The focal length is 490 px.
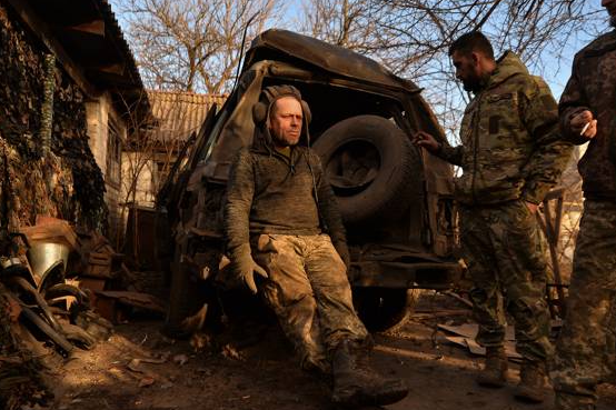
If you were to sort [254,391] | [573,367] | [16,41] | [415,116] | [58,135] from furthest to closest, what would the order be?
1. [58,135]
2. [16,41]
3. [415,116]
4. [254,391]
5. [573,367]

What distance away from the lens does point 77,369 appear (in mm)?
3441

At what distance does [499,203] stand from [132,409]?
255cm

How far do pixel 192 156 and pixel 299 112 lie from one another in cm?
235

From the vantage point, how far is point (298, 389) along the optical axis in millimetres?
3126

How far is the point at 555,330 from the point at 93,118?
8385 millimetres

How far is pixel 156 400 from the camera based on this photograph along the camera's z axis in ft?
9.55

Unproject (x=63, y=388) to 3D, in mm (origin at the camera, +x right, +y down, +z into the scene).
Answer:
(-1528, 1148, 3062)

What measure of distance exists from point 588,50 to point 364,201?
1.90m

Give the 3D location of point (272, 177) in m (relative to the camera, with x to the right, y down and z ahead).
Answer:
(-0.23, -0.19, 3.27)

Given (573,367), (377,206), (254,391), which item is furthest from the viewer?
(377,206)

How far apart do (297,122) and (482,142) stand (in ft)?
4.14

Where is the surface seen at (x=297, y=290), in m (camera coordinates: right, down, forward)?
(-0.06, 0.49, 2.83)

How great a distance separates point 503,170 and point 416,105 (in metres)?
1.64

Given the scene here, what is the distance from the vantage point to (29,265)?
4.43m

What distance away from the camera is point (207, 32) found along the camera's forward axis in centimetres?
2303

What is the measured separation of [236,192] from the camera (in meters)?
3.12

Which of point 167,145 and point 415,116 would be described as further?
point 167,145

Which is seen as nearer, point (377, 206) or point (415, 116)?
point (377, 206)

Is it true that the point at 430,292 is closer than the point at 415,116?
No

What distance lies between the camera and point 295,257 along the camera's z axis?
3002 millimetres

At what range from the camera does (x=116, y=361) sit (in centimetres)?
369

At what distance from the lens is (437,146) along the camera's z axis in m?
3.63
